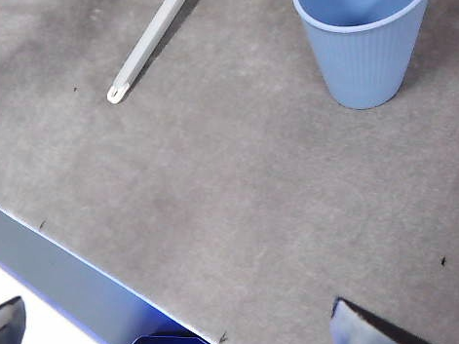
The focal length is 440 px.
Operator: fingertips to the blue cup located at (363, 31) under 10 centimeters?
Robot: No
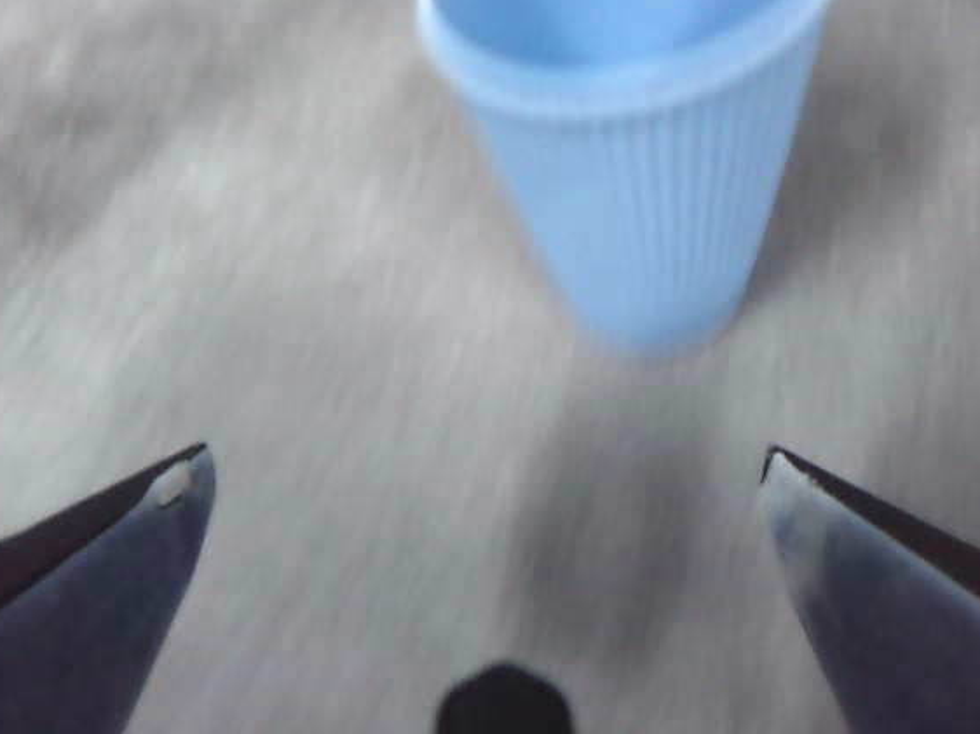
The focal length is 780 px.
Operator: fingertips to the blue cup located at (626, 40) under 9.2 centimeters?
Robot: No
